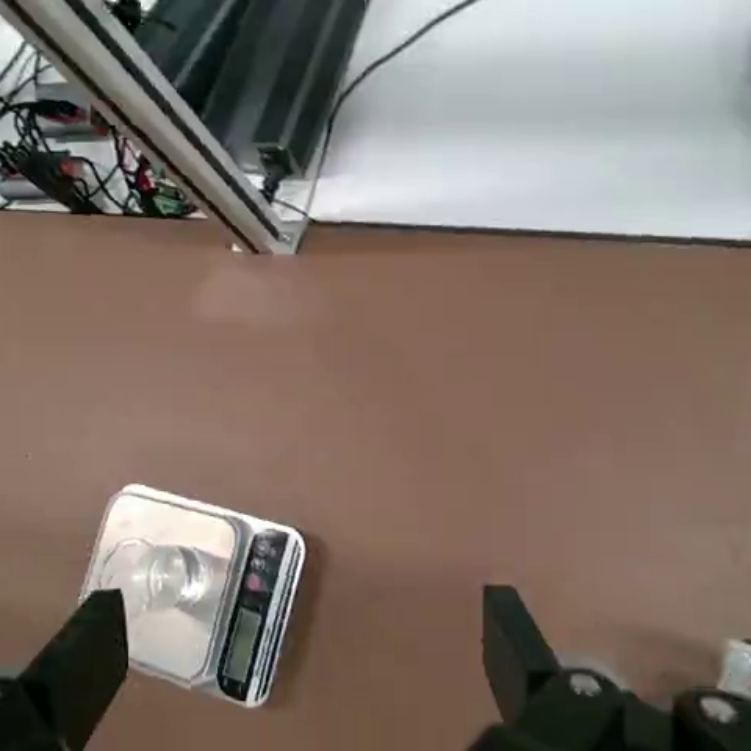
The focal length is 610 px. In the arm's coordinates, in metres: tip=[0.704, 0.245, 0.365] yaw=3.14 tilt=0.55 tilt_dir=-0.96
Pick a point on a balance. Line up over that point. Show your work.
Balance: at (251, 618)
Going straight down, the gripper lands at: (485, 582)
Offset right in the image: about -0.194 m
Offset up in the image: about -0.028 m
Image right, in the arm's axes = (cos(yaw), sin(yaw)) = (cos(3.14), sin(3.14)) = (-1.000, 0.002)
Image up, in the arm's axes = (-sin(yaw), cos(yaw)) = (-0.002, -1.000)
Move = offset right * image right + offset up * image up = -0.194 * (-1.000, 0.002) + (-0.028) * (-0.002, -1.000) = (0.194, 0.028) m
Target = tip + move = (0.704, 0.245) + (0.194, 0.028) = (0.898, 0.273) m
Length of the move = sqrt(0.194^2 + 0.028^2) = 0.196 m
Lined up before the move (within 0.02 m)? 0.196 >= 0.02, so no
